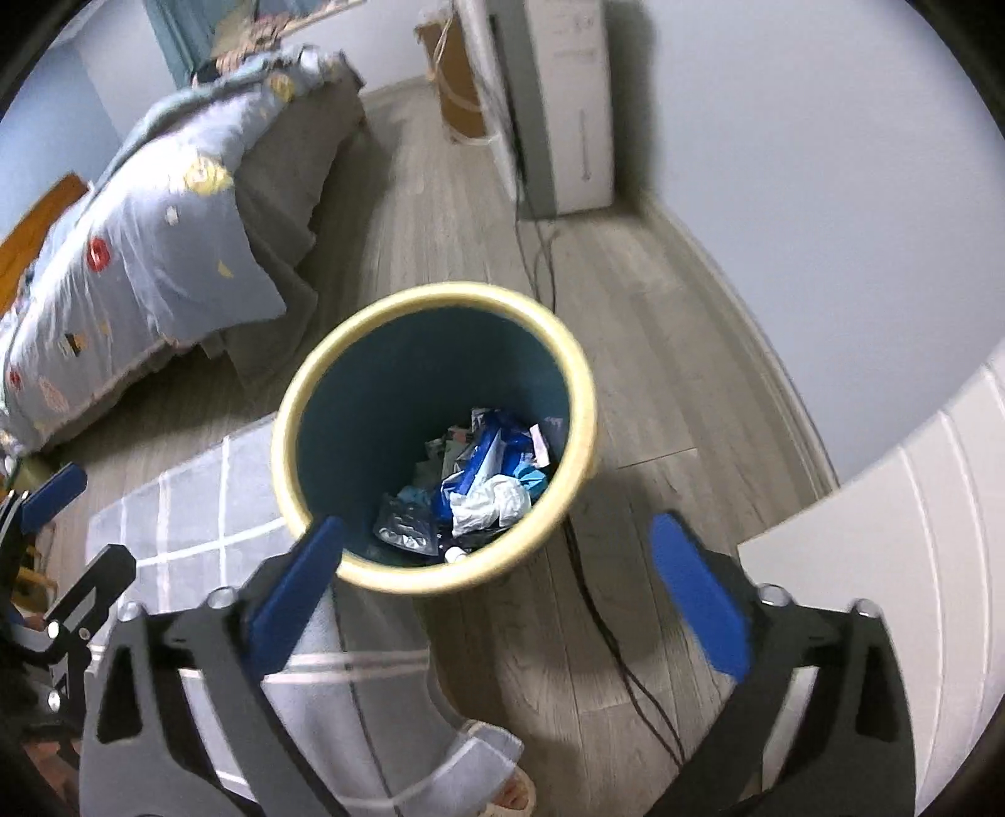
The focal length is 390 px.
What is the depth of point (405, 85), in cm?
203.5
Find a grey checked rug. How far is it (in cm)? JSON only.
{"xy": [189, 522], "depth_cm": 30.4}
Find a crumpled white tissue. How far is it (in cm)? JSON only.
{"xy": [490, 503], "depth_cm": 39.7}
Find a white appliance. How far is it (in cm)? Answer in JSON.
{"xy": [559, 95], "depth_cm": 54.5}
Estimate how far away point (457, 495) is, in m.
0.40
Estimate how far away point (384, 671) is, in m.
0.25
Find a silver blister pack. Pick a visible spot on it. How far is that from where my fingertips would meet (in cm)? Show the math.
Where the fingertips would meet: at (500, 517), depth ≈ 12.9 cm
Silver blister pack: at (406, 531), depth ≈ 37.5 cm
Ahead = object depth - fingertip depth = 37.5 - 12.9 = 24.6 cm
Right of the fingertips ≈ -9.5 cm
Down from the fingertips ≈ 8.7 cm
Distance = √(ahead² + right² + down²) = √(24.6² + (-9.5)² + 8.7²) = 27.8 cm
